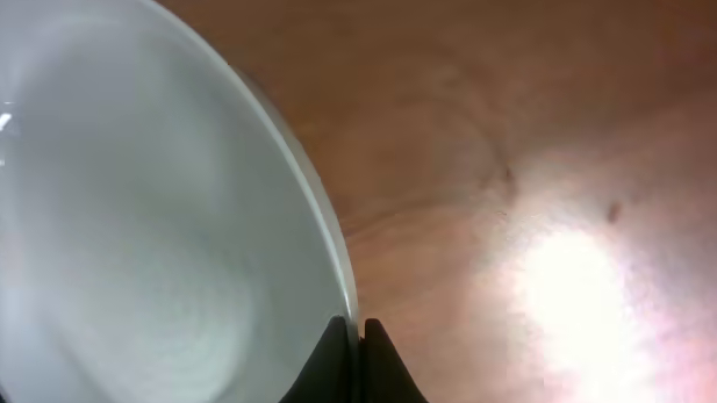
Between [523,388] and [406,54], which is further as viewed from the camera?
[523,388]

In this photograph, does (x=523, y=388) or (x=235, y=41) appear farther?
(x=523, y=388)

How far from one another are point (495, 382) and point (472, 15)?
1.040 feet

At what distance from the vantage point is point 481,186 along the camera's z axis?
1.018ft

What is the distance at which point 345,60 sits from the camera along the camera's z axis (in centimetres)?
28.7

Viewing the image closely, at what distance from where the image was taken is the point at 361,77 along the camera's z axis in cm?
29.0

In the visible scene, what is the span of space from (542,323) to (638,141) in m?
0.17

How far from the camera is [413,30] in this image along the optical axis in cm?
28.3

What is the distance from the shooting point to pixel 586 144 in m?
0.30

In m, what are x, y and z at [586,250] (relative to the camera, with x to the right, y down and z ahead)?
(0.195, 0.042, 0.323)

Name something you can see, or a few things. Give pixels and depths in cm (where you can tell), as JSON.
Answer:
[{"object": "table", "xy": [510, 129], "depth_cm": 30.1}, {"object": "held plate", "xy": [138, 223]}]

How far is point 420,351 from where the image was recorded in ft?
1.11

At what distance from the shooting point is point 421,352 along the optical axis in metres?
0.34

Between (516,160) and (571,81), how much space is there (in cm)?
7.3

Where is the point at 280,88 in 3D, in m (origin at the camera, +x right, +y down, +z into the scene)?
(-0.060, -0.087, 0.290)

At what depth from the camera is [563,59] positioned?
290 millimetres

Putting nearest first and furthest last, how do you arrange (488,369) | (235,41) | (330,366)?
(330,366) < (235,41) < (488,369)

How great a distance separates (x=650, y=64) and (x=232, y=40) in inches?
12.72
